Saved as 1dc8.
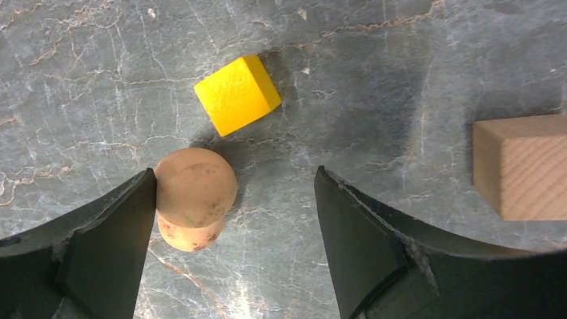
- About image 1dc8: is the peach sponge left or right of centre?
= left
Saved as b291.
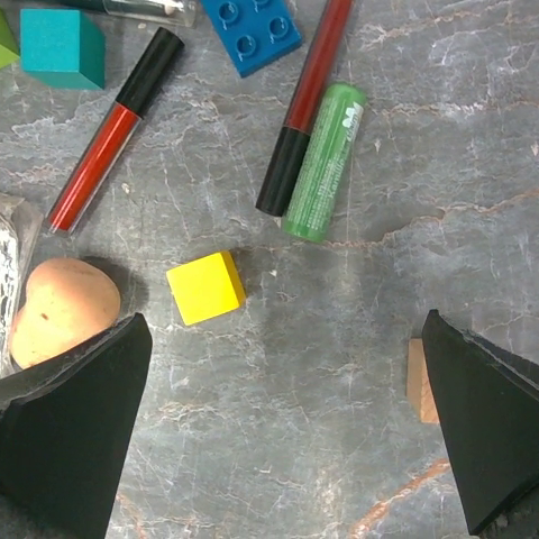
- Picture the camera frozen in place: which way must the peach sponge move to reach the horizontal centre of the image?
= right
